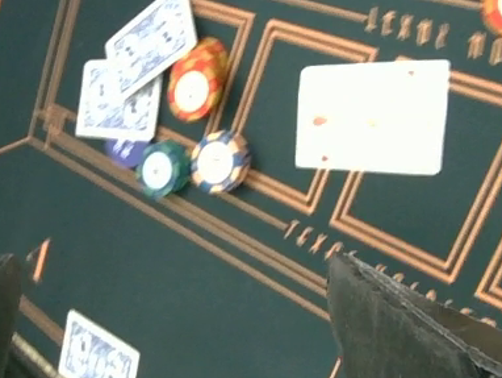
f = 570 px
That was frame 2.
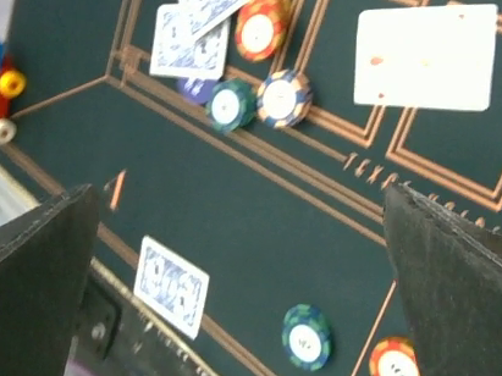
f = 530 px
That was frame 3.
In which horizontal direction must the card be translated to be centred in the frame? Left.
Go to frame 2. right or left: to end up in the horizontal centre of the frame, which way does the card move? Left.
